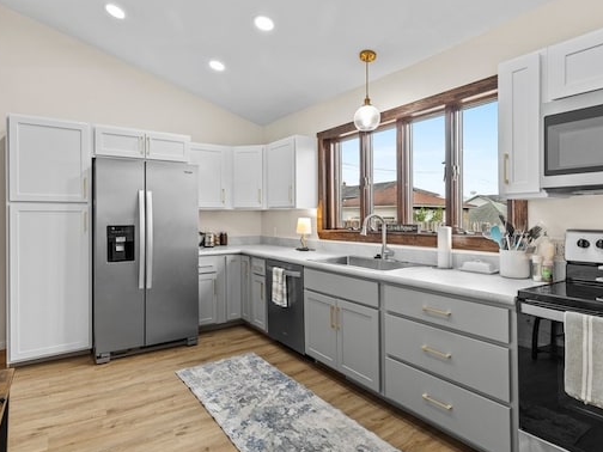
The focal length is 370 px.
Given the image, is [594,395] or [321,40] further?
[321,40]

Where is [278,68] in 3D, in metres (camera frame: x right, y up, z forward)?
(-0.24, 1.53, 3.57)

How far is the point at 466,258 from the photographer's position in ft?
8.96

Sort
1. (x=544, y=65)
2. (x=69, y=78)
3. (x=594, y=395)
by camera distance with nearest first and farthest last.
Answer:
1. (x=594, y=395)
2. (x=544, y=65)
3. (x=69, y=78)

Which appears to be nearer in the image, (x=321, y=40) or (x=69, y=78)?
(x=321, y=40)

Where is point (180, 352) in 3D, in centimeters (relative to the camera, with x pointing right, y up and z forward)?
(-114, -118, 344)

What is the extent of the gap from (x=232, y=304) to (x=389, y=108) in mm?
2553

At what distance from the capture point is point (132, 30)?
337 centimetres

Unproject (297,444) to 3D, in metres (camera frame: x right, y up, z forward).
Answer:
(-0.03, -1.20, 2.10)

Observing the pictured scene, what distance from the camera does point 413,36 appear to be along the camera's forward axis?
2778 mm

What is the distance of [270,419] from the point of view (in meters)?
2.33

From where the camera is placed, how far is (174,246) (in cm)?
347

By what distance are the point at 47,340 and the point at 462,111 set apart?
3.85 meters

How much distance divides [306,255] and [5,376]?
8.82 feet

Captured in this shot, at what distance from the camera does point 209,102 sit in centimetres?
459

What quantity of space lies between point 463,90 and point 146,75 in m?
3.36

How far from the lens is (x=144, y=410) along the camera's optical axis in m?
2.41

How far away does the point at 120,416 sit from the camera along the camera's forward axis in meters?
2.33

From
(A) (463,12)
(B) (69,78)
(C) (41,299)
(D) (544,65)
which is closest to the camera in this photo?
(D) (544,65)

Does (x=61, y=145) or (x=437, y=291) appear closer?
(x=437, y=291)

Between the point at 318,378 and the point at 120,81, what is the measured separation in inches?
145

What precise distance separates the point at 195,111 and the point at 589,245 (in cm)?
400

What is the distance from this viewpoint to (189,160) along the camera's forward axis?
3816mm
